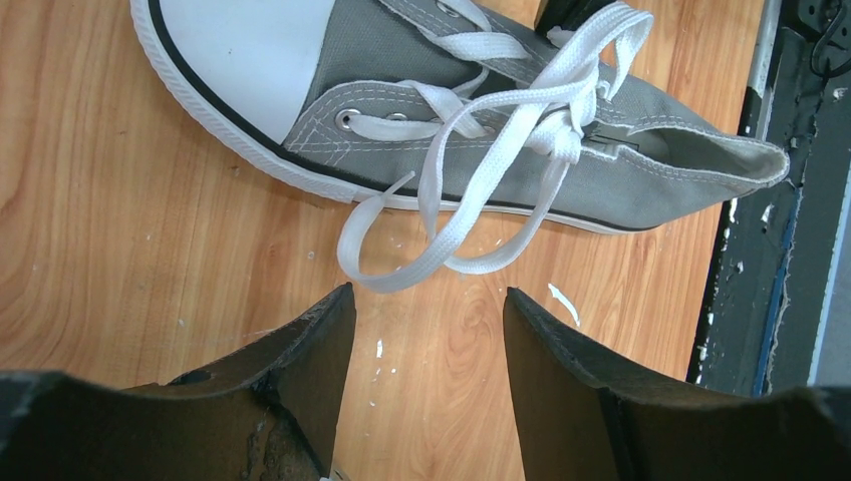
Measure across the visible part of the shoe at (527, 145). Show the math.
Actual size: about 22.0 cm
Endpoints: (228, 145), (773, 145)
Apparent size = 773 - 228 = 545 px
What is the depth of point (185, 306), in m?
0.172
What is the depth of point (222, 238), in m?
0.175
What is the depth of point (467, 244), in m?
0.216
